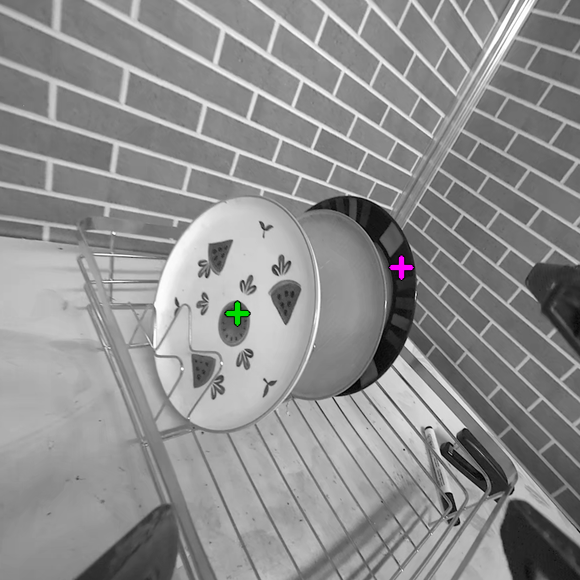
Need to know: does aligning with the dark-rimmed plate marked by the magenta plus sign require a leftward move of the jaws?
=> no
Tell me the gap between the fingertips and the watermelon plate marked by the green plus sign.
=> about 25.1 centimeters
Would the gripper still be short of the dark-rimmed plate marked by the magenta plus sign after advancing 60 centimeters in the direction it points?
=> no
